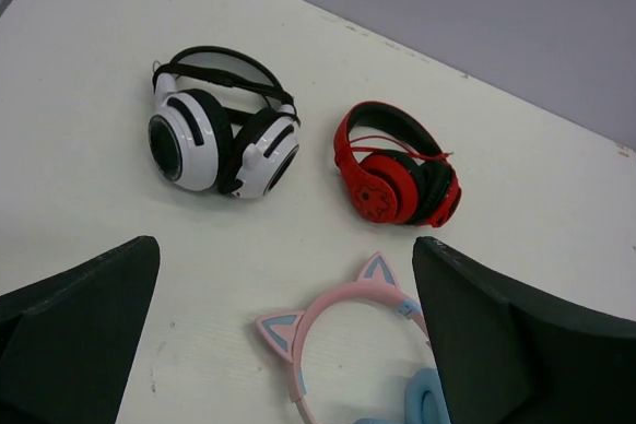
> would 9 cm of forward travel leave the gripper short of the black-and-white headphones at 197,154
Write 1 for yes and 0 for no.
1
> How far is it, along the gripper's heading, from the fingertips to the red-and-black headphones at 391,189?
22 cm from the fingertips.
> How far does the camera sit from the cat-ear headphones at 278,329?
Close to 41 cm.
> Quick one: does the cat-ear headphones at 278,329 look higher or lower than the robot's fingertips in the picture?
The cat-ear headphones at 278,329 is lower in the picture.
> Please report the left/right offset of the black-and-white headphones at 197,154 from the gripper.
Maybe 9 cm left.
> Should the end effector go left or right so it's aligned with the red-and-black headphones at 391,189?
Confirmed: right.
